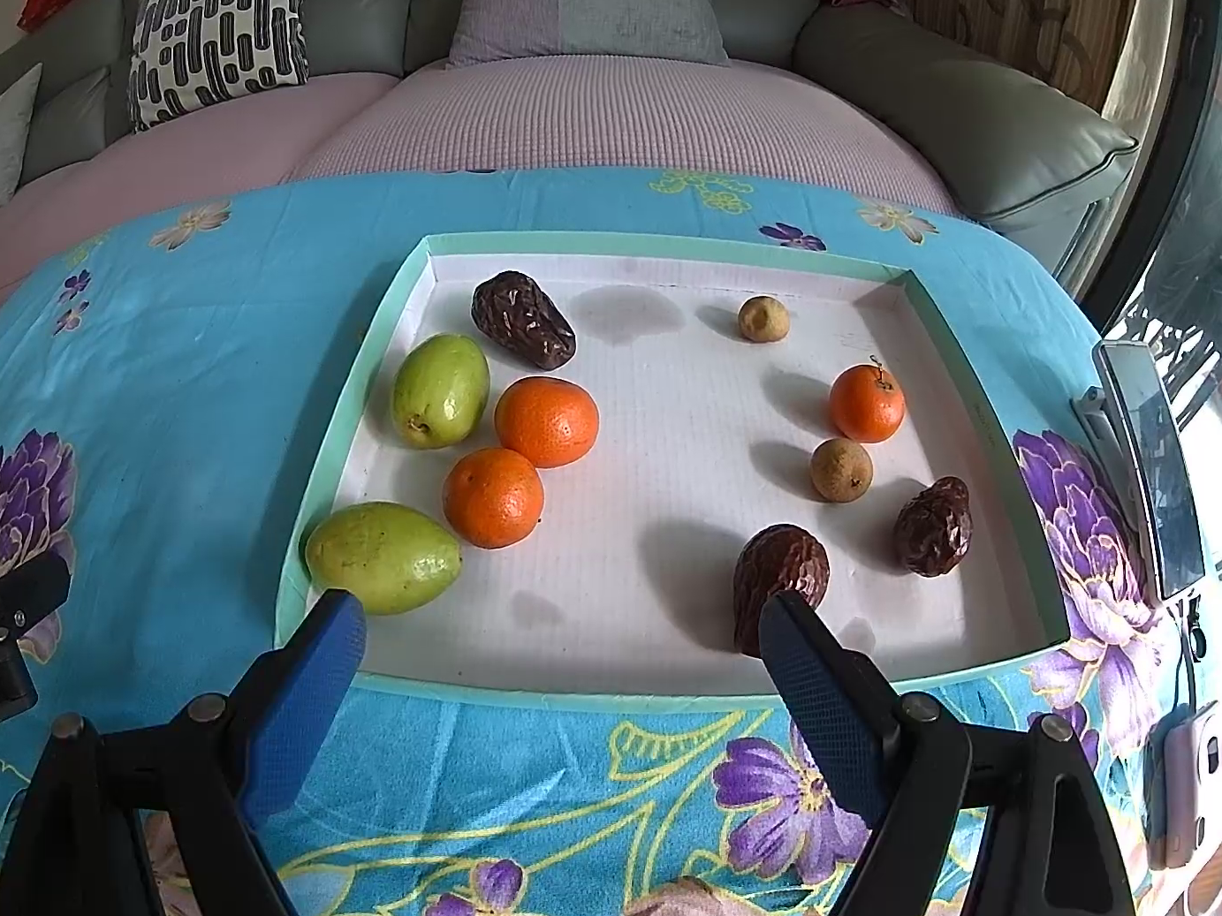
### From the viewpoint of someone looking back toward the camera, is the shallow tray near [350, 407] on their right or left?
Right

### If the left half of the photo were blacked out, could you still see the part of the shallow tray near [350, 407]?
No

